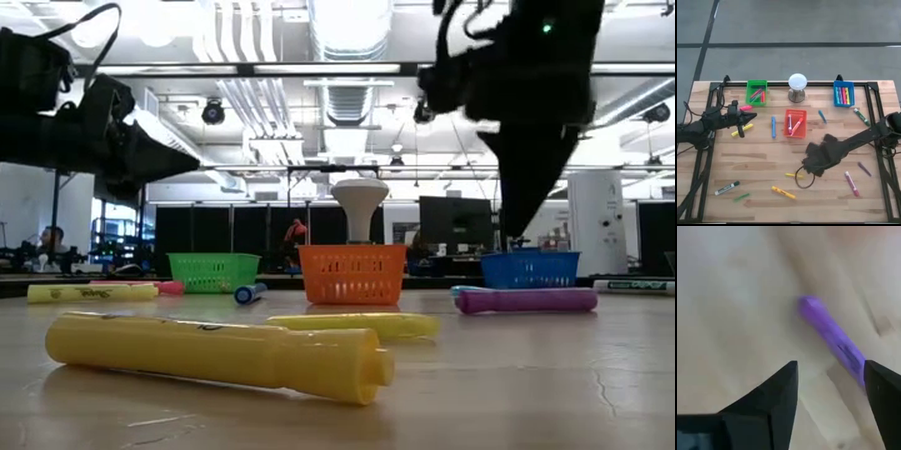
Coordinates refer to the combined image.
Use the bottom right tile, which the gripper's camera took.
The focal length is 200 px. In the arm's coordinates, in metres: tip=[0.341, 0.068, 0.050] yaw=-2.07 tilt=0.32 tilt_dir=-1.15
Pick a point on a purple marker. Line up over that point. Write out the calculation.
Purple marker: pixel (832, 341)
Where the gripper would land: (813, 350)
Offset right in the image ~ 0.017 m
Offset up in the image ~ 0.007 m
Image right, in the arm's axes = (cos(yaw), sin(yaw)) = (cos(-2.07), sin(-2.07)) = (-0.479, -0.878)
Image up, in the arm's axes = (-sin(yaw), cos(yaw)) = (0.878, -0.479)
Move = offset right * image right + offset up * image up = 0.017 * (-0.479, -0.878) + 0.007 * (0.878, -0.479) = (-0.002, -0.018) m
Goal = tip + move = (0.341, 0.068) + (-0.002, -0.018) = (0.339, 0.050) m
Distance to move = sqrt((-0.002)**2 + (-0.018)**2) = 0.018 m
Already lined up (within 0.02 m)? 0.018 < 0.02, so yes
